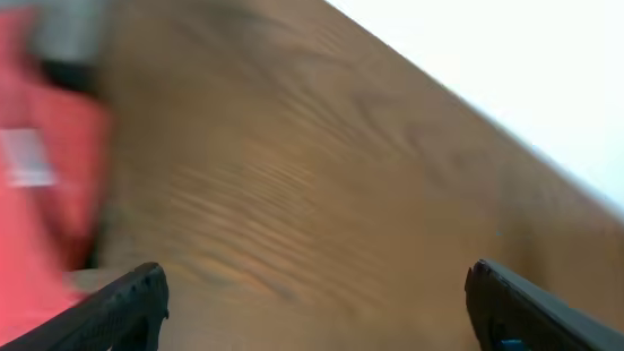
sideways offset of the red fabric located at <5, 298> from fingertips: left 16.3 centimetres
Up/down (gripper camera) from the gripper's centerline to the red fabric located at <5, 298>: down
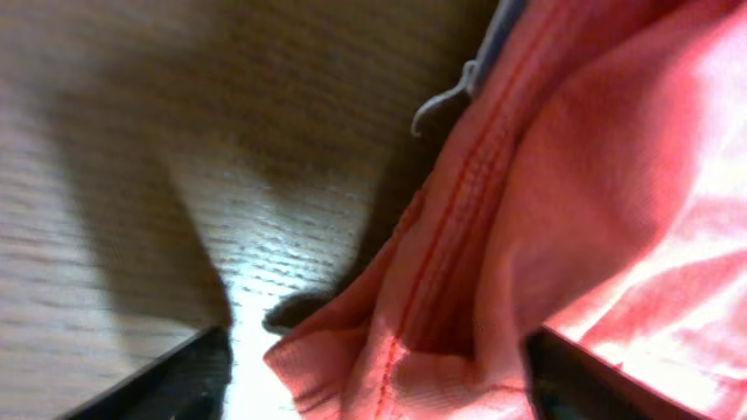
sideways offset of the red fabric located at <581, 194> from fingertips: right 4.8 centimetres
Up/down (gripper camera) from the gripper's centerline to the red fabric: up
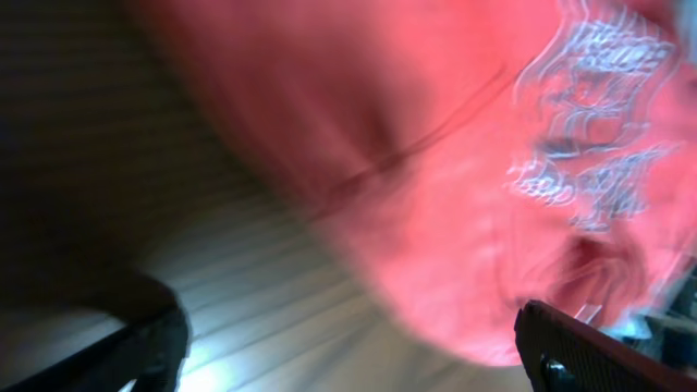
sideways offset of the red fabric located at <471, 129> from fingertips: right 5.7 centimetres
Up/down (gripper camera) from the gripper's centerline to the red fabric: up
